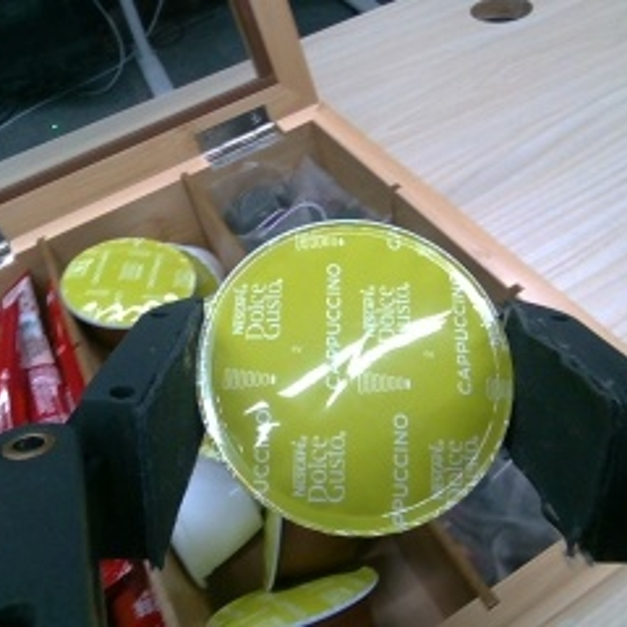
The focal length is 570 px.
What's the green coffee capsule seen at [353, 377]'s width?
4.9 centimeters

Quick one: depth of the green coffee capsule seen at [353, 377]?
8.6 centimeters

